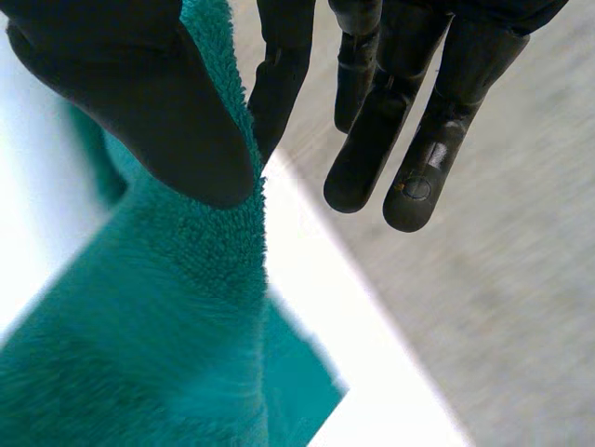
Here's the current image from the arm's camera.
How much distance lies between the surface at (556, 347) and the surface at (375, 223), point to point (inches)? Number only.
12.5
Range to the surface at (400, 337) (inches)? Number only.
24.8
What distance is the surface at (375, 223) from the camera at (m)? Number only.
0.639
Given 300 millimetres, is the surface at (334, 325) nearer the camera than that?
No
